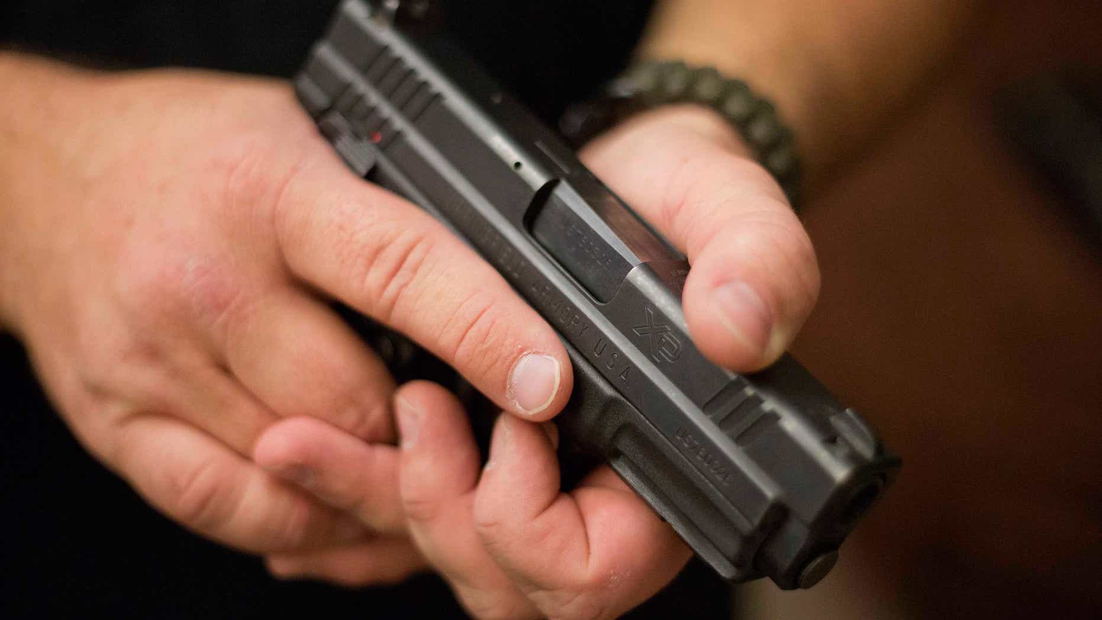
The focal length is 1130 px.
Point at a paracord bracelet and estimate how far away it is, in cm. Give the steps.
Position in the image: (699, 91)
Edges: (571, 107), (791, 135)
Span in pixels = √((791 - 571)² + (135 - 107)²) = 222 px
True span ≈ 7.0 cm
Depth = focal length × true span / span in pixels = 1130 × 7.0 / 222 = 35.6 cm
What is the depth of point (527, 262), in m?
0.281
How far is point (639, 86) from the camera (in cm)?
35.9
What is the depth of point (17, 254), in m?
0.350
